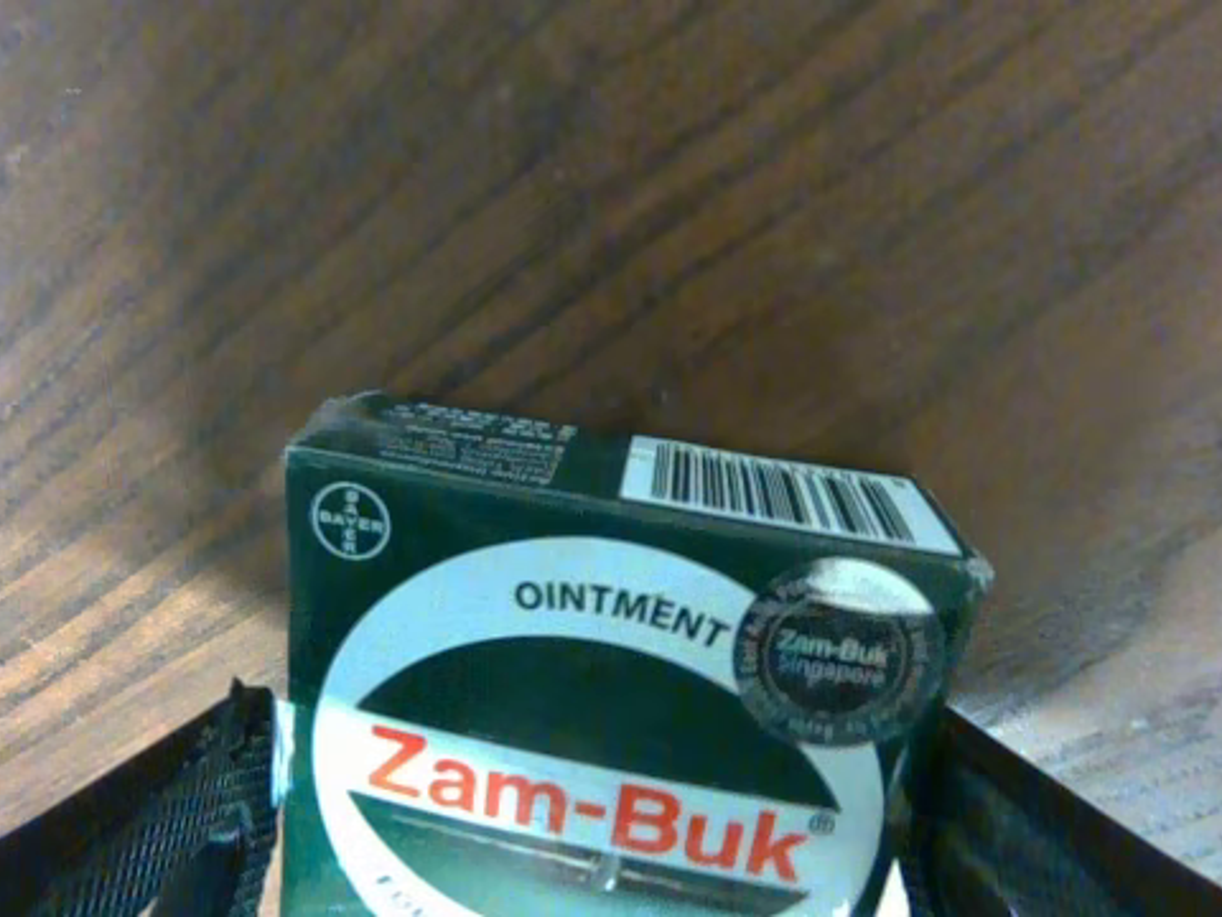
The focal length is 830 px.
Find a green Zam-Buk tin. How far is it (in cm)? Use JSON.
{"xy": [632, 625], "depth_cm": 7.4}
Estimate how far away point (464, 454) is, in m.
0.079
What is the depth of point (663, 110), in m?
0.084
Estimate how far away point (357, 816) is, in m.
0.084
